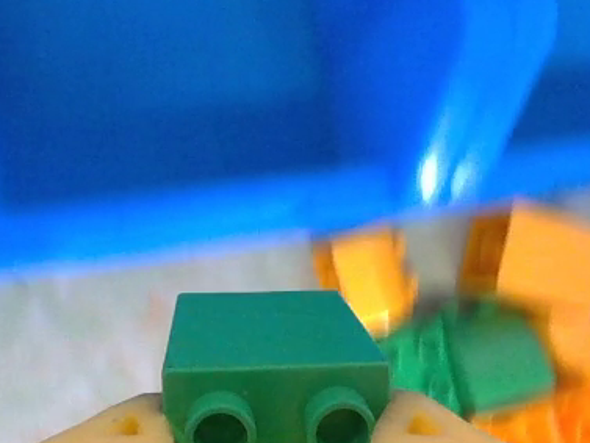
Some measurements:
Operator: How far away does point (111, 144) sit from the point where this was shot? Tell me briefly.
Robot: 22.5 cm.
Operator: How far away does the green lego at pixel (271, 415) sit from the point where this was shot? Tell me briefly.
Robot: 8.2 cm.
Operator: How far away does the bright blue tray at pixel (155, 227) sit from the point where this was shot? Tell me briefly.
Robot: 17.6 cm.
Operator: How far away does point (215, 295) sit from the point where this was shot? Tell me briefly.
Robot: 10.6 cm.
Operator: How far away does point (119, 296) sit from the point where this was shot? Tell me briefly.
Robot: 22.5 cm.
